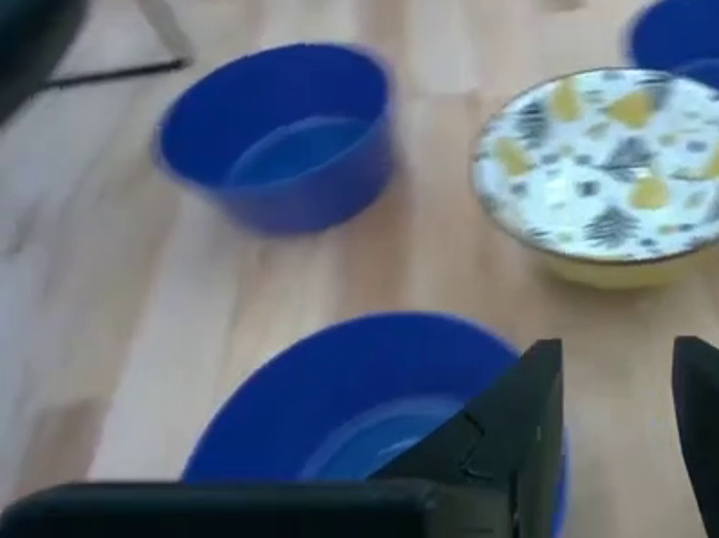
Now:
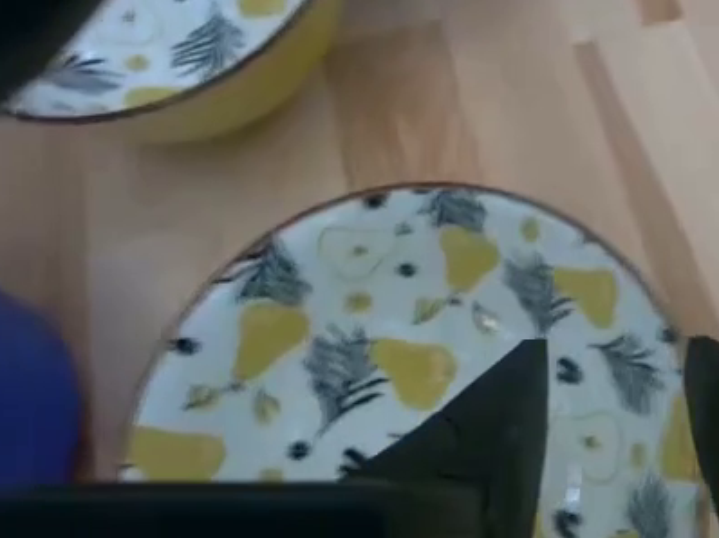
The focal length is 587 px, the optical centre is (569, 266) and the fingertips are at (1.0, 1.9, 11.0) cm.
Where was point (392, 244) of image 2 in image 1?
out of view
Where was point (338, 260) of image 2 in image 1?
out of view
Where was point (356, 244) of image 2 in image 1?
out of view
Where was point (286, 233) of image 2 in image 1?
out of view
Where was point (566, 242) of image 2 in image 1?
out of view
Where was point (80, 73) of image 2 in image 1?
[539, 241]
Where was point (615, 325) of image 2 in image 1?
out of view
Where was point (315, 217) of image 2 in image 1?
out of view
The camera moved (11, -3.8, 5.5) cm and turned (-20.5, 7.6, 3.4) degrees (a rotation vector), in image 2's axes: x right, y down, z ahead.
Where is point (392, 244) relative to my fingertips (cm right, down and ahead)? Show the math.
Same point in image 1: out of view, so can't triangulate
Depth ~ 14.5 cm
Right of the camera = (x - centre x) * depth / focal length = (392 - 569) * 14.5 / 587 = -4.4 cm
Down from the camera = (y - centre y) * depth / focal length = (244 - 266) * 14.5 / 587 = -0.5 cm
Offset = (right, down, depth) - fingertips = (-4.4, -0.5, 14.5) - (1.0, 1.9, 11.0) = (-5.4, -2.4, 3.5) cm
Would the fingertips close on that exact spot? no
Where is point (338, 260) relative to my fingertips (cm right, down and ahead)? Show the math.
Same point in image 1: out of view, so can't triangulate
Depth ~ 14.3 cm
Right of the camera = (x - centre x) * depth / focal length = (338 - 569) * 14.3 / 587 = -5.6 cm
Down from the camera = (y - centre y) * depth / focal length = (260 - 266) * 14.3 / 587 = -0.1 cm
Offset = (right, down, depth) - fingertips = (-5.6, -0.1, 14.3) - (1.0, 1.9, 11.0) = (-6.6, -2.0, 3.3) cm
Would the fingertips close on that exact spot? no
